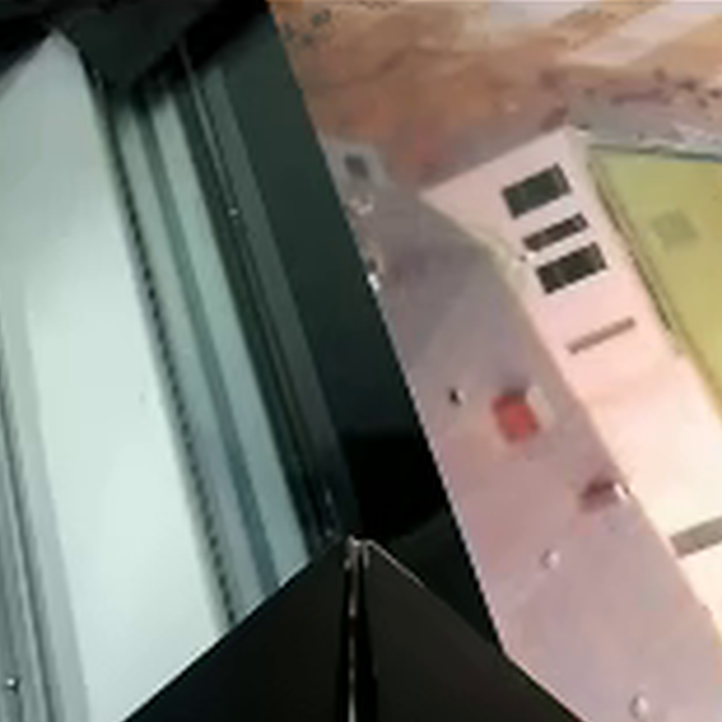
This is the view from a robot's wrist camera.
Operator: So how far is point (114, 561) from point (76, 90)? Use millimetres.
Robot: about 279 mm
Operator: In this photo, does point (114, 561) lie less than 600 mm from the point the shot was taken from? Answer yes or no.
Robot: yes
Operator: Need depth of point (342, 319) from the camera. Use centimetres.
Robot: about 47.6 cm
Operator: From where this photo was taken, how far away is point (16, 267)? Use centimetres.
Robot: about 55.4 cm
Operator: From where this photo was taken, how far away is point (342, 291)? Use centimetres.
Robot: about 48.4 cm
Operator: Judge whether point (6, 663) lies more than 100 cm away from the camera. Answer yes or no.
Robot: no
